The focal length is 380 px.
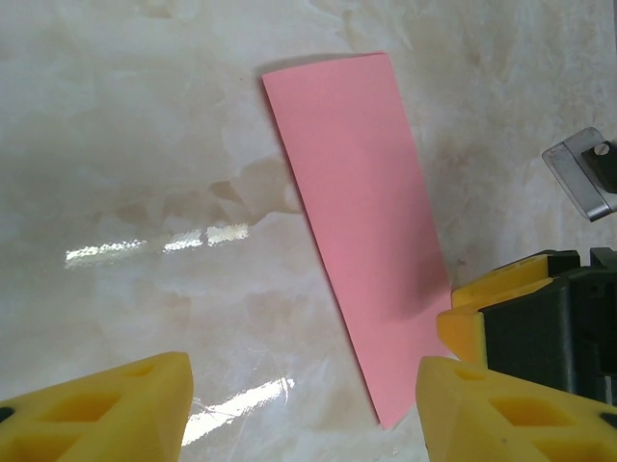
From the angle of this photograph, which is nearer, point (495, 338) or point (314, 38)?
point (495, 338)

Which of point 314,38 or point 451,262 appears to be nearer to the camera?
point 314,38

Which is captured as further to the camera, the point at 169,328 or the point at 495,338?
the point at 495,338

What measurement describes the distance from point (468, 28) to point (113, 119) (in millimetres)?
260

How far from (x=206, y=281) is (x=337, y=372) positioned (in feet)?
0.281

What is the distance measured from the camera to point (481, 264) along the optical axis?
0.911ft

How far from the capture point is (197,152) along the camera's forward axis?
5.83 inches

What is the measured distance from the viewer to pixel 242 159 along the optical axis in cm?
16.0

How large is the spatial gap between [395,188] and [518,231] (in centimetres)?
16.0

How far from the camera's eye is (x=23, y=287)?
11.4 cm

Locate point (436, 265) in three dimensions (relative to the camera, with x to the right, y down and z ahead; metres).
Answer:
(0.086, 0.020, 0.243)

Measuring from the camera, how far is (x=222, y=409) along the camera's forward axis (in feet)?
0.501

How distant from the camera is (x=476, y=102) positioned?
278 mm

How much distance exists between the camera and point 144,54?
0.136 meters

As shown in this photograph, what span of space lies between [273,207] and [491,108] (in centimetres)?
21.8

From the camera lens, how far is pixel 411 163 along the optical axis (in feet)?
0.751

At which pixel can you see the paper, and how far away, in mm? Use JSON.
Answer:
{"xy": [362, 212], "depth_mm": 203}

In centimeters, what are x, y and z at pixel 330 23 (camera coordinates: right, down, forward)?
(1.4, -10.7, 19.1)

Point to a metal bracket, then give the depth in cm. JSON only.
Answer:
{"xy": [578, 173], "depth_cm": 16.0}
